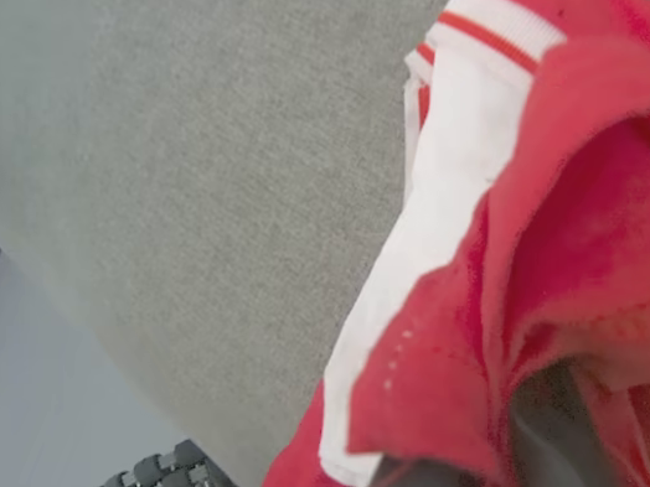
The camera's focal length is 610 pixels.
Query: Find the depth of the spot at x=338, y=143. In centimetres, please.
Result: Estimated at 21.4 centimetres.
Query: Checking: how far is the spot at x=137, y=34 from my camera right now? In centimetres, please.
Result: Estimated at 28.8 centimetres.
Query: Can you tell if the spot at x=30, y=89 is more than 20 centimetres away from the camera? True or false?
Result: True.
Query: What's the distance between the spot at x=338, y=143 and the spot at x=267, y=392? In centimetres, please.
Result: ~9.5 centimetres
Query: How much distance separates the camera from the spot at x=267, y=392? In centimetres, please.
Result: I'd say 23.8 centimetres.
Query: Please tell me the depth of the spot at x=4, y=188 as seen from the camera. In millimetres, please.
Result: Close to 367 millimetres.
